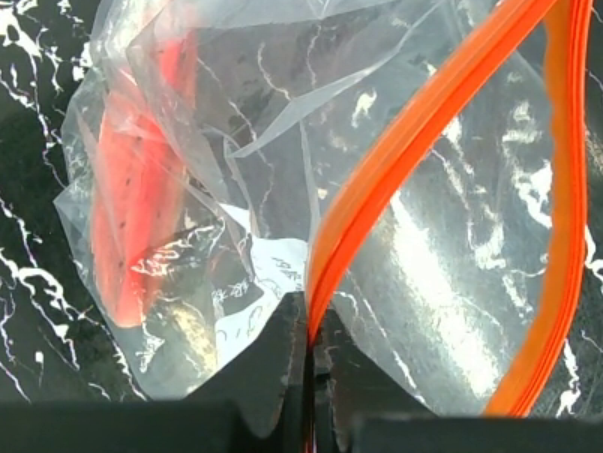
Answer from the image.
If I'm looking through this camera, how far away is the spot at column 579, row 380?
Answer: 33.5 cm
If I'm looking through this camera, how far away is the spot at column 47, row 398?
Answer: 34.2 cm
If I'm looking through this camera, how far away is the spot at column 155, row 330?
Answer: 33.9 cm
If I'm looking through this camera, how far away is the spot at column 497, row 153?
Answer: 32.6 cm
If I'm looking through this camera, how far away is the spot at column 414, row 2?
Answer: 31.8 cm
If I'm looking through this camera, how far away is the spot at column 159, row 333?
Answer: 33.9 cm
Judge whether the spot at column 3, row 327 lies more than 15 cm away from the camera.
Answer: Yes
